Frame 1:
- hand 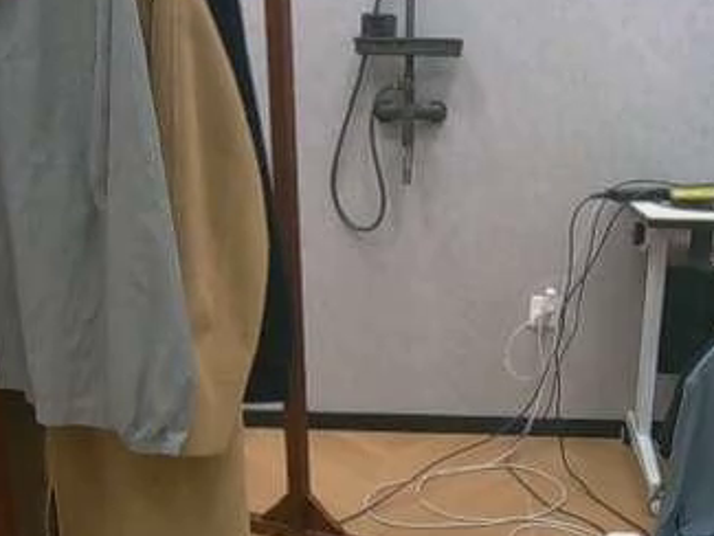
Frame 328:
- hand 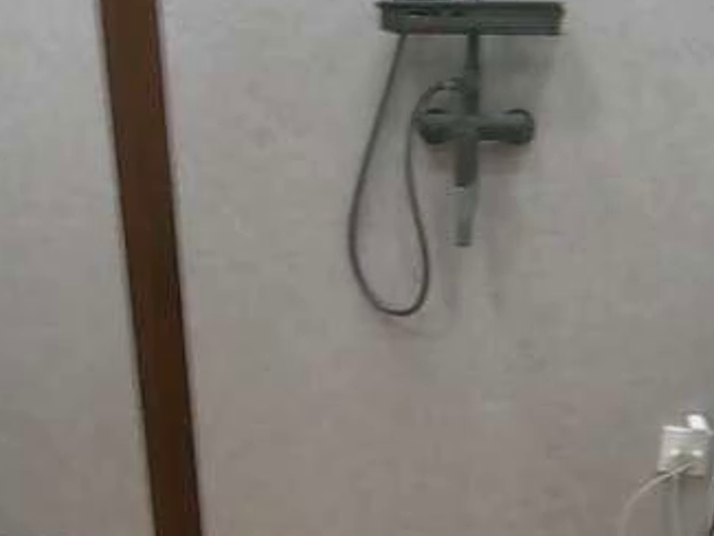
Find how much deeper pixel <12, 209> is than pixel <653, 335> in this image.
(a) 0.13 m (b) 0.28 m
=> (b) 0.28 m
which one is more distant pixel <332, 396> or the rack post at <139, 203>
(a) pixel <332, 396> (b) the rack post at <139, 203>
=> (a) pixel <332, 396>
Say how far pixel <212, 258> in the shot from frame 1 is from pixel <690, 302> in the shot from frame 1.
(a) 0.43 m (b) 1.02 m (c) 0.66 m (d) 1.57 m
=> (d) 1.57 m
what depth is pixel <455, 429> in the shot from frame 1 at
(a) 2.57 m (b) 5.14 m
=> (a) 2.57 m
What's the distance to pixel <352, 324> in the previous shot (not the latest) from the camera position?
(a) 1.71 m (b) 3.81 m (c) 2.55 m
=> (c) 2.55 m
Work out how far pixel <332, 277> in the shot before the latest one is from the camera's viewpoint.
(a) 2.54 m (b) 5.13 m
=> (a) 2.54 m
